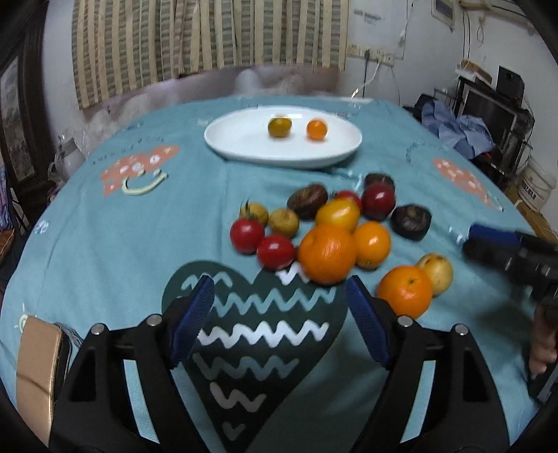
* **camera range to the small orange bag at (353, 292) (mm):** no small orange bag in view
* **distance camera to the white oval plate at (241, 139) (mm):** 346
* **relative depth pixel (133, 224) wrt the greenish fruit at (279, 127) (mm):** -137
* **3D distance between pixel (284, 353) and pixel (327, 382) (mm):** 34
